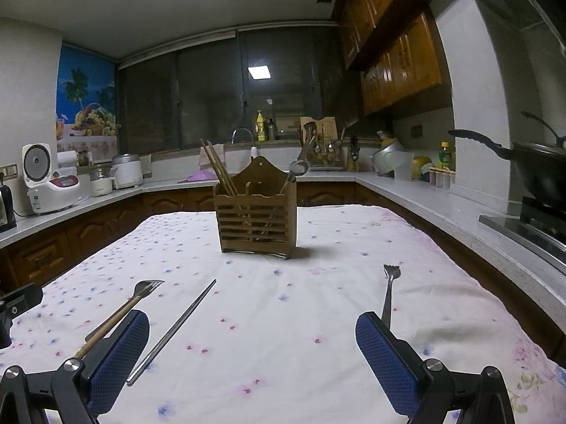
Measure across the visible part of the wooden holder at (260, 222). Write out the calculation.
True size ≈ 18.9 cm
Edge pixels: (255, 158), (255, 252)
Size in the image = 252 - 158 = 94 px
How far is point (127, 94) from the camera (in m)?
2.076
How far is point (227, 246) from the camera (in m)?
0.495
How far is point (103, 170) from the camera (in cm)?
149.7
